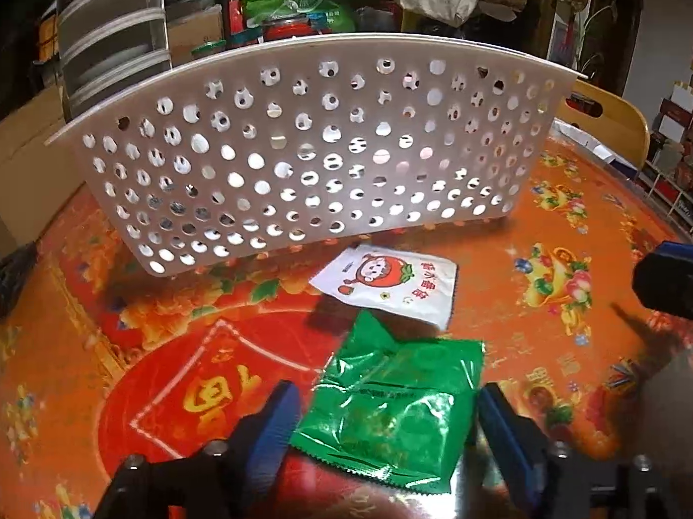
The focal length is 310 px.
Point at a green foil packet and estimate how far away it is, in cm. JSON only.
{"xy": [391, 410], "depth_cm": 11.4}
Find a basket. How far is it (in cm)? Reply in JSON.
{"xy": [280, 144], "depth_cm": 12.1}
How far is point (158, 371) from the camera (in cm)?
13.7
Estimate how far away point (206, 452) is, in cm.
6.8
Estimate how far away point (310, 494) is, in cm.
10.9
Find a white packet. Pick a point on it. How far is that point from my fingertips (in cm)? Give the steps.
Where the fingertips would meet: at (387, 386), depth: about 13.1 cm
White packet: at (414, 285), depth: about 14.8 cm
Ahead = object depth - fingertip depth = 14.8 - 13.1 = 1.7 cm
Right of the fingertips: about 1.3 cm
Down from the fingertips: about -4.4 cm
Straight-line distance = sqrt(ahead^2 + right^2 + down^2) = sqrt(1.7^2 + 1.3^2 + (-4.4)^2) = 4.9 cm
